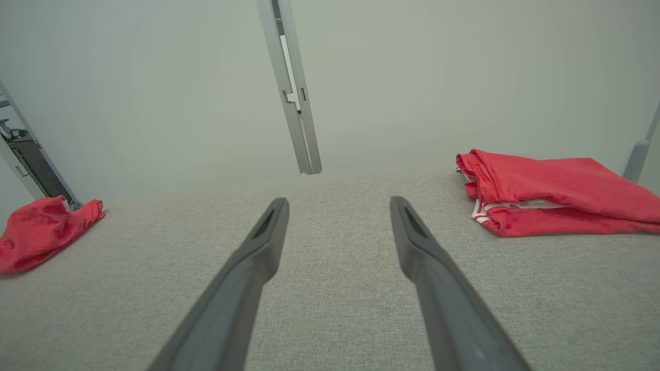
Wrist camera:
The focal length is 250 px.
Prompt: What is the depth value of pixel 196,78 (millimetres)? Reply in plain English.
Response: Close to 742 mm.

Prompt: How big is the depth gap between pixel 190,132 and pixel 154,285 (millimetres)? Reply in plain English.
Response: It's 528 mm deeper.

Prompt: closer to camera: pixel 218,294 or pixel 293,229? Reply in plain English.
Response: Pixel 218,294 is in front.

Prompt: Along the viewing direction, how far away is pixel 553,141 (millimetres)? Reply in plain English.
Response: The depth is 706 mm.

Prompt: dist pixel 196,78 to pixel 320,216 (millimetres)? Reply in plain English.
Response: Approximately 647 mm.

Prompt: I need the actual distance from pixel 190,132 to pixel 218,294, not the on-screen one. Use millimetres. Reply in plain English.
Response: Roughly 889 mm in a straight line.

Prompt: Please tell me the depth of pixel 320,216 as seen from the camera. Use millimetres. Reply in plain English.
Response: Roughly 358 mm.

